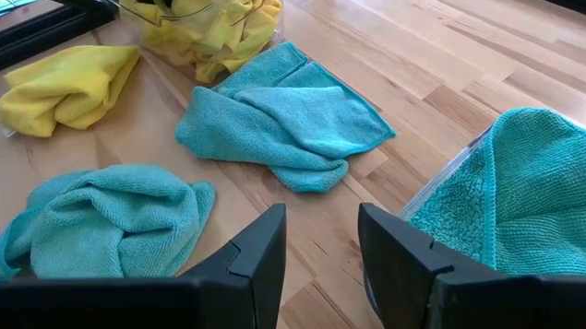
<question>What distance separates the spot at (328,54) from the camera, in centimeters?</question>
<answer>40.9 centimeters</answer>
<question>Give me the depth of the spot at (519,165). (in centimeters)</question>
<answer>17.4 centimeters</answer>
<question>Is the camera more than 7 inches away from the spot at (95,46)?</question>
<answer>Yes</answer>
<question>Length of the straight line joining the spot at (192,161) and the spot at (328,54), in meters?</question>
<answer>0.229 meters</answer>
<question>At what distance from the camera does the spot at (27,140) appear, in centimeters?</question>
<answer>38.1 centimeters</answer>
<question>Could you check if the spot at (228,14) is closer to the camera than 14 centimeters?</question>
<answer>No</answer>
